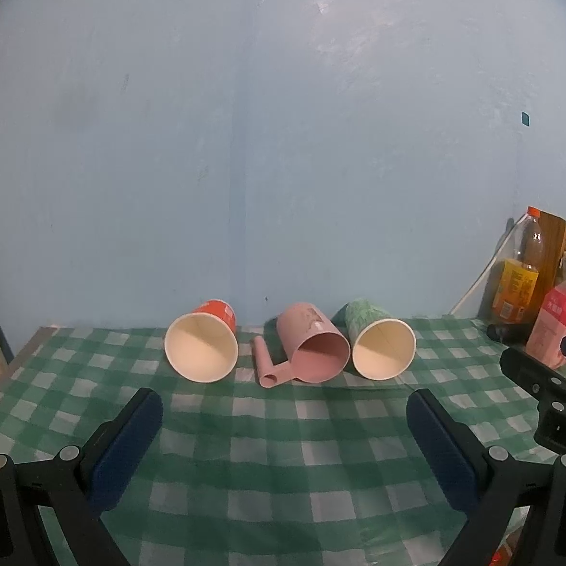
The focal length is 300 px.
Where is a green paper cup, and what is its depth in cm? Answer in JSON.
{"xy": [381, 341], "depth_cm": 41.1}
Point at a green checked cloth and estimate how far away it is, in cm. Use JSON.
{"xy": [291, 492], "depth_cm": 21.6}
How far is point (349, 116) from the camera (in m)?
0.358
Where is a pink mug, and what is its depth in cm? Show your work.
Position in the image: (318, 352)
Edges: (262, 386), (332, 323)
Size in pixels = sqrt((332 - 262)^2 + (386 - 323)^2) = 94 px
Physical size ≈ 11.2 cm
Distance = focal length * physical size / size in pixels = 300 * 11.2 / 94 = 35.7 cm
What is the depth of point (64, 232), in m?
0.358
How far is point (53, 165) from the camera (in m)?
0.311
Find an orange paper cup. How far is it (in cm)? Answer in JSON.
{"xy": [200, 341], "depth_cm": 37.1}
